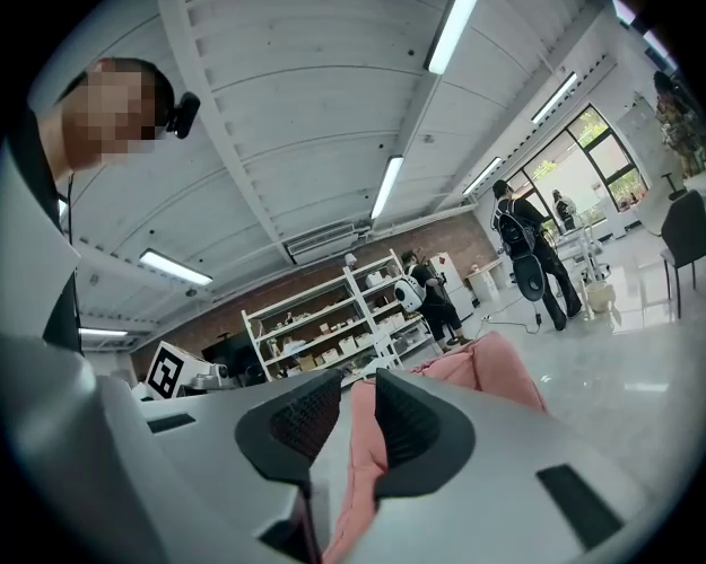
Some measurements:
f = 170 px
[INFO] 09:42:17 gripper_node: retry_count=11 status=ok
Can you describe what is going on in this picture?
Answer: A gripper with dark ridged jaws is in the foreground, with pink fabric between and beyond them. Behind it is a bright indoor room with several people, some wearing backpack-like gear, along with shelves and large windows. One person close to the camera on the left has a pixelated face.
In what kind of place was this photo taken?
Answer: It was taken indoors, in a bright workshop-like room with a white ceiling and a shiny pale floor.
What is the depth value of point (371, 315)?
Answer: 10.4 ft
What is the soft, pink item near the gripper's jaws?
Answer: It is a piece of pink fabric, possibly a garment or cloth.
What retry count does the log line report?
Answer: 11 retries
